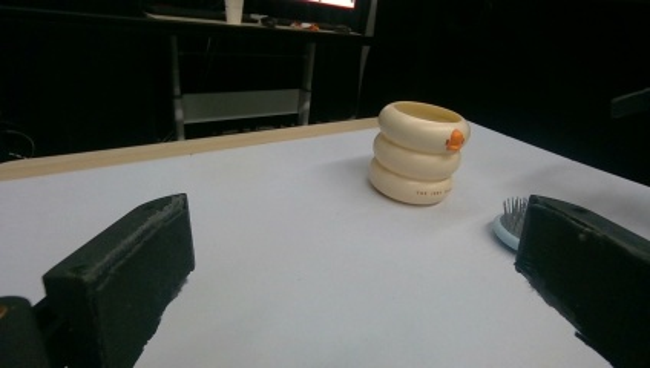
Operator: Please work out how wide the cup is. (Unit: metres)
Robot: Around 0.098 metres.
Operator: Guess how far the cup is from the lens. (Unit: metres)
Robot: Around 0.354 metres.
